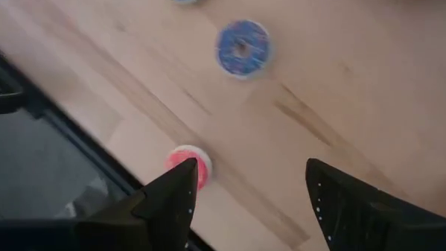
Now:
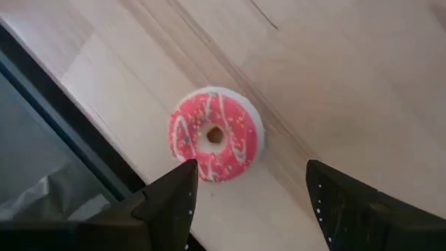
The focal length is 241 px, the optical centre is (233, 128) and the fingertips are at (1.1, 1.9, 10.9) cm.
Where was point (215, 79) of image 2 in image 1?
[186, 140]
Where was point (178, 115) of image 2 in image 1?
[169, 160]
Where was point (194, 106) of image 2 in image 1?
[177, 156]
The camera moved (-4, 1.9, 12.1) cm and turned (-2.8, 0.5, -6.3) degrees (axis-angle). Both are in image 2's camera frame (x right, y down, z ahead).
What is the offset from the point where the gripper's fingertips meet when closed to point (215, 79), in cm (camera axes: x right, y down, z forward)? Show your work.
Same point in image 1: (186, 140)
Lens distortion: small
Without the rotation = (186, 140) rotated by (2.8, -0.5, 6.3) degrees = (183, 123)
Disparity in y = 123 - 79 = 44 px
Pixels from centre = 123 - 128 = -5 px
Depth = (focal length * move down - pixels from centre * move ahead) / disparity = (241 * 1.9 - (-5) * 12.1) / 44 = (457.9 - (-60.5)) / 44 = 518.4 / 44 = 11.8 cm
Right of the camera = (x - centre x) * depth / focal length = (215 - 233) * 11.8 / 241 = -0.9 cm
Down from the camera = (y - centre y) * depth / focal length = (79 - 128) * 11.8 / 241 = -2.4 cm
Offset = (right, down, depth) - fingertips = (-0.9, -2.4, 11.8) - (1.1, 1.9, 10.9) = (-2.0, -4.3, 0.9) cm
Between the fingers? no
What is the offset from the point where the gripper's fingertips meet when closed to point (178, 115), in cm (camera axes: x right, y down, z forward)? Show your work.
Same point in image 1: (169, 160)
Lens distortion: small
Without the rotation = (169, 160) rotated by (2.8, -0.5, 6.3) degrees = (165, 141)
Disparity in y = 141 - 115 = 26 px
Pixels from centre = 141 - 128 = 13 px
Depth = (focal length * move down - pixels from centre * move ahead) / disparity = (241 * 1.9 - 13 * 12.1) / 26 = (457.9 - 157.3) / 26 = 300.6 / 26 = 11.6 cm
Right of the camera = (x - centre x) * depth / focal length = (178 - 233) * 11.6 / 241 = -2.6 cm
Down from the camera = (y - centre y) * depth / focal length = (115 - 128) * 11.6 / 241 = -0.6 cm
Offset = (right, down, depth) - fingertips = (-2.6, -0.6, 11.6) - (1.1, 1.9, 10.9) = (-3.7, -2.5, 0.7) cm
Between the fingers? no
